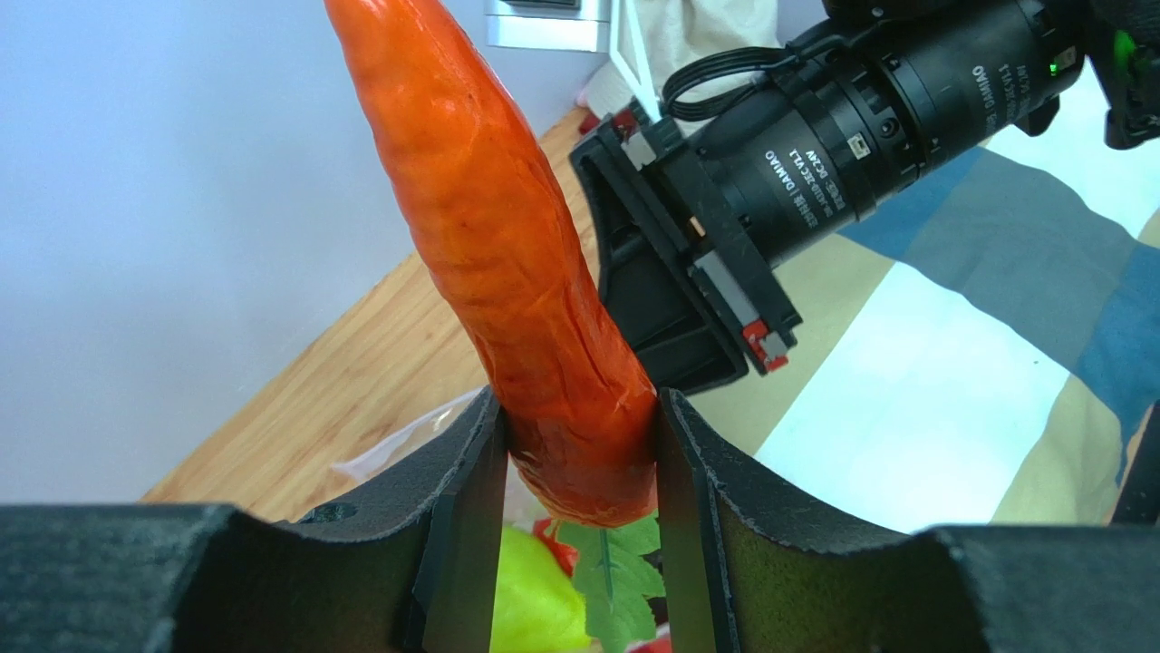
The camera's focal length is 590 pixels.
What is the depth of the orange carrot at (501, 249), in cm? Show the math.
Actual span: about 2.9 cm
Endpoints: (433, 281), (572, 218)
Span in the image = sqrt((572 - 433)^2 + (281 - 218)^2) = 153 px
Distance = focal length * actual span / span in the image = 590 * 2.9 / 153 = 11.2 cm
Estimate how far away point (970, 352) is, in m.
0.406
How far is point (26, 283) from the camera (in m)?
0.393
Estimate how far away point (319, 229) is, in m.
0.558
